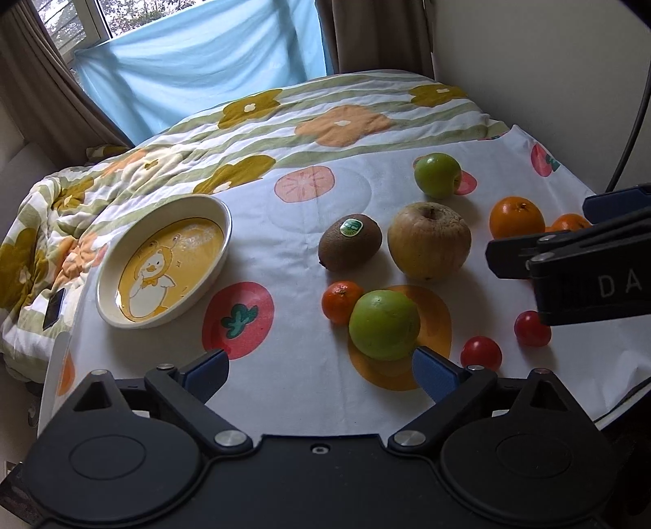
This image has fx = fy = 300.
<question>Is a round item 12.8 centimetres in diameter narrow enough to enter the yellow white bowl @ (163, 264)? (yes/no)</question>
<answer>Yes.</answer>
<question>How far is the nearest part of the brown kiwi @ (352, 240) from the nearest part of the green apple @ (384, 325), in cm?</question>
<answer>5.5</answer>
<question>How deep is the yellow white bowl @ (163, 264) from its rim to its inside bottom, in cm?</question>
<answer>2.9</answer>
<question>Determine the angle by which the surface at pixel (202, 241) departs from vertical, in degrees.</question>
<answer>88</answer>
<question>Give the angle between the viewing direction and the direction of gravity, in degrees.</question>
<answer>40</answer>
